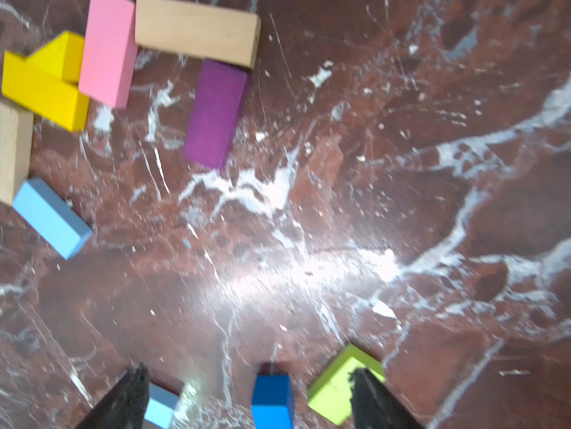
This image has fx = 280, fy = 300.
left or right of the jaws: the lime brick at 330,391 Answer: Going by the photo, right.
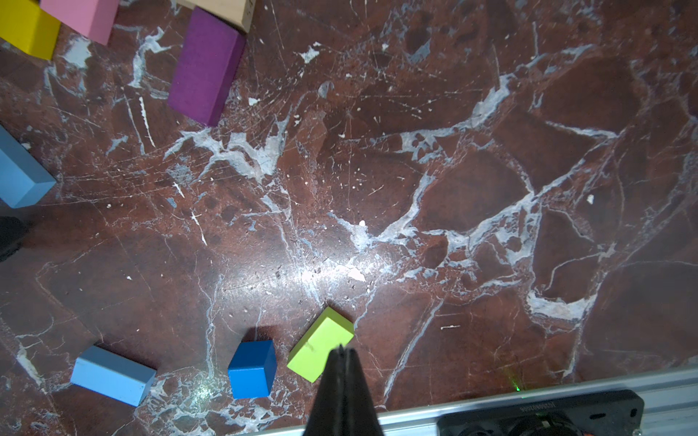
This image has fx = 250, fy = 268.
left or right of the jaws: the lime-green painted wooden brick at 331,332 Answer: Going by the photo, left.
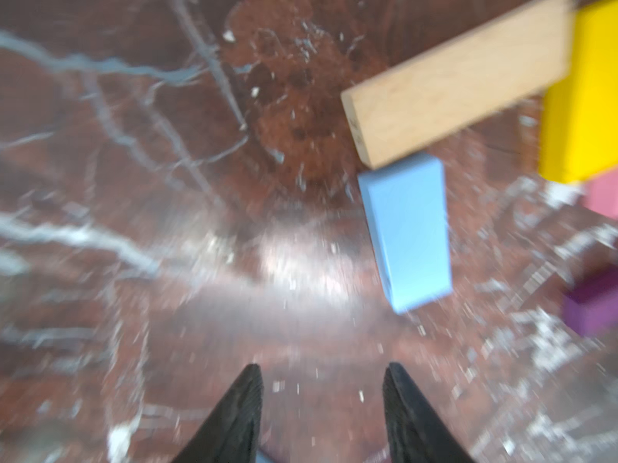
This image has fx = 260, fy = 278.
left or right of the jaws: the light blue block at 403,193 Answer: Going by the photo, right.
